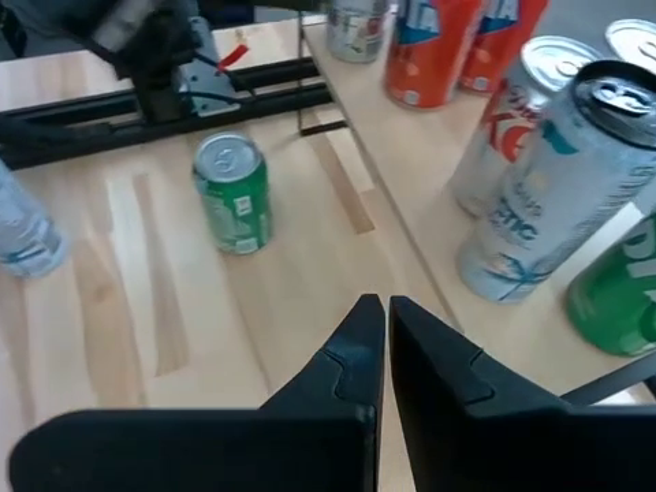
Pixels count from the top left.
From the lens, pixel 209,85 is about 558 mm away.
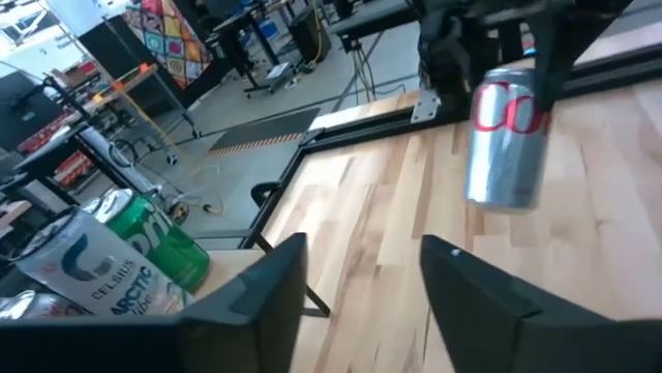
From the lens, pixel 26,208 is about 2235 mm away.
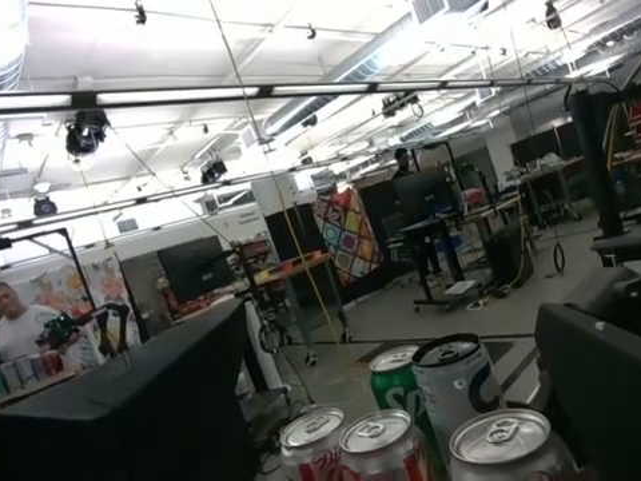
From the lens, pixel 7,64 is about 2368 mm away.
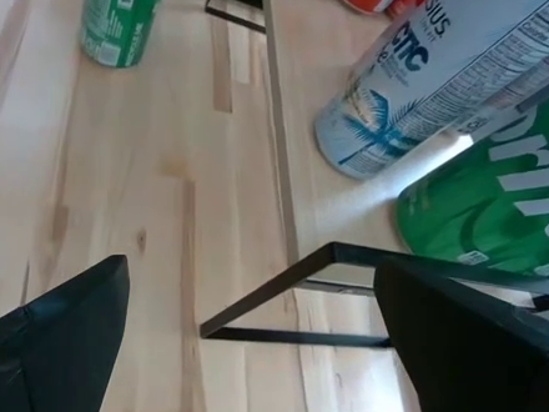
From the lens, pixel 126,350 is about 288 mm away.
